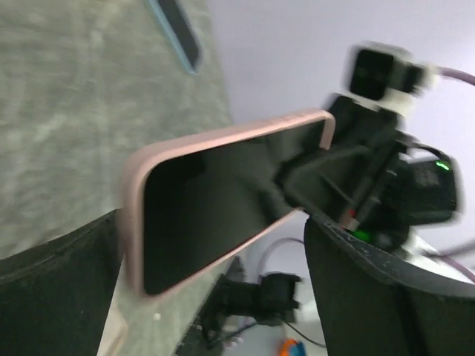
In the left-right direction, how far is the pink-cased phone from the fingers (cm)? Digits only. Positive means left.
1.9

